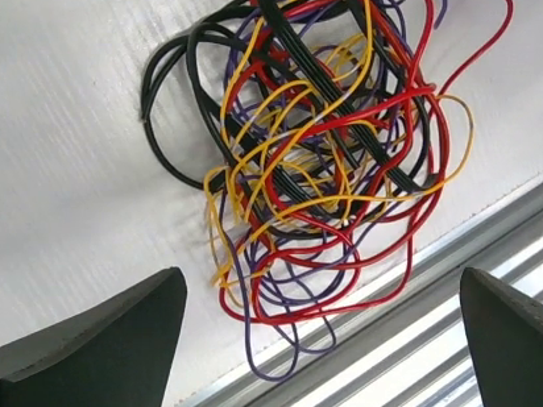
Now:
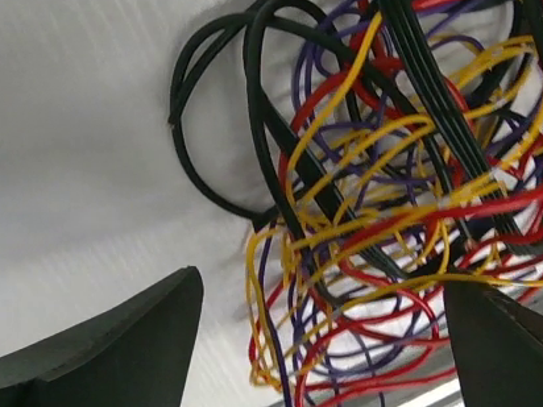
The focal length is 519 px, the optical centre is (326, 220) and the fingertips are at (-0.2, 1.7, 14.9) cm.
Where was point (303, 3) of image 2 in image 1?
[220, 28]
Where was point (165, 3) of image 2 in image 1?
[131, 44]
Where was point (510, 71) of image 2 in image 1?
[358, 54]
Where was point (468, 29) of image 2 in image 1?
[329, 35]
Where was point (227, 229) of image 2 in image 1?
[192, 203]
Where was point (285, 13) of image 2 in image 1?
[208, 32]
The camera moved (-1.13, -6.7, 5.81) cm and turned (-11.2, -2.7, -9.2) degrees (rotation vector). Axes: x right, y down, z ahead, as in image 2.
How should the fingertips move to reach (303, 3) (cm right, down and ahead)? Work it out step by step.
In image 1: (220, 28)
Lens distortion: small
Without the rotation = (220, 28) rotated by (11.2, 2.7, 9.2) degrees = (279, -110)
Shift in y = -110 - 3 = -113 px
Pixels from centre = -110 - 220 = -330 px
Depth = (focal length * move down - pixels from centre * move ahead) / shift = (519 * (-6.7) - (-330) * 5.81) / (-113) = (-3477.3 - (-1917.3)) / (-113) = -1560 / (-113) = 13.8 cm
Right of the camera = (x - centre x) * depth / focal length = (303 - 326) * 13.8 / 519 = -0.6 cm
Down from the camera = (y - centre y) * depth / focal length = (3 - 220) * 13.8 / 519 = -5.8 cm
Offset = (right, down, depth) - fingertips = (-0.6, -5.8, 13.8) - (-0.2, 1.7, 14.9) = (-0.4, -7.5, -1.1) cm
Would closing now pinch that exact spot? no
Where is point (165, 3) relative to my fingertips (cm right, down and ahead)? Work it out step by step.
In image 1: (131, 44)
Lens distortion: small
Without the rotation = (131, 44) rotated by (11.2, 2.7, 9.2) degrees = (182, -105)
Shift in y = -105 - 3 = -108 px
Pixels from centre = -105 - 220 = -325 px
Depth = (focal length * move down - pixels from centre * move ahead) / shift = (519 * (-6.7) - (-325) * 5.81) / (-108) = (-3477.3 - (-1888.25)) / (-108) = -1589.05 / (-108) = 14.7 cm
Right of the camera = (x - centre x) * depth / focal length = (165 - 326) * 14.7 / 519 = -4.6 cm
Down from the camera = (y - centre y) * depth / focal length = (3 - 220) * 14.7 / 519 = -6.1 cm
Offset = (right, down, depth) - fingertips = (-4.6, -6.1, 14.7) - (-0.2, 1.7, 14.9) = (-4.4, -7.8, -0.2) cm
Would closing now pinch that exact spot? no
